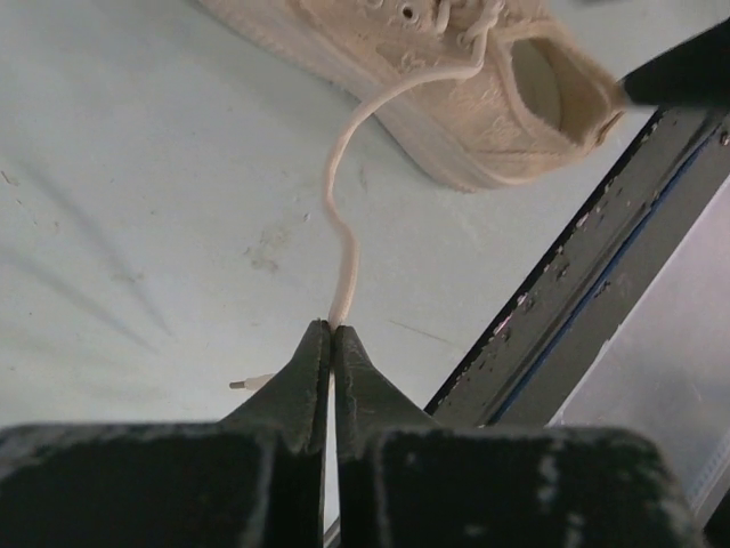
Would the spot at 438,230 be farther from the viewpoint than the spot at 10,73? (Y/N) Answer: Y.
What depth would a depth sensor at the camera report for the spot at 29,296? Roughly is fine. Don't use digits. Answer: Twenty centimetres.
How far back from the lens is the spot at 188,170? Roughly is fine. Don't use digits. Answer: Twenty-two centimetres.
Which of these is closer to the viewer: the spot at 35,254 or the spot at 704,206? Answer: The spot at 35,254.
